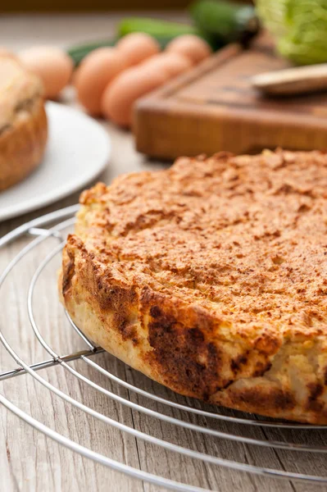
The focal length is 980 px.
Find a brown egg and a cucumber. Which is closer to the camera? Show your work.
Brown egg: at (97, 76), depth ≈ 86.4 cm
Cucumber: at (162, 30), depth ≈ 100.6 cm
Comparison: 86.4 < 100.6
Answer: brown egg
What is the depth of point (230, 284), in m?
0.563
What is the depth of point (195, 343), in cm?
54.0
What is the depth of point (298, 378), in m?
0.532
